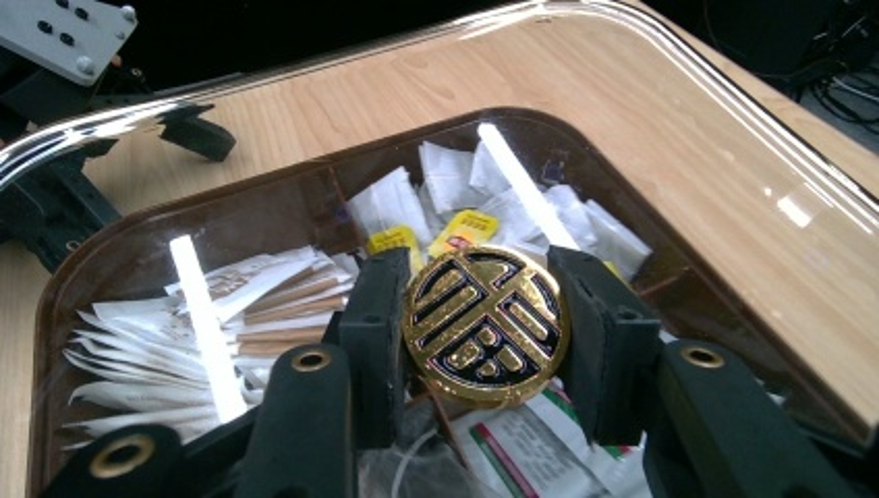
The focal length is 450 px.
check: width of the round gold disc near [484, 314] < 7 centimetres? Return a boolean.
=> True
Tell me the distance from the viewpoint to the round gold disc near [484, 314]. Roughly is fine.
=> 9 centimetres
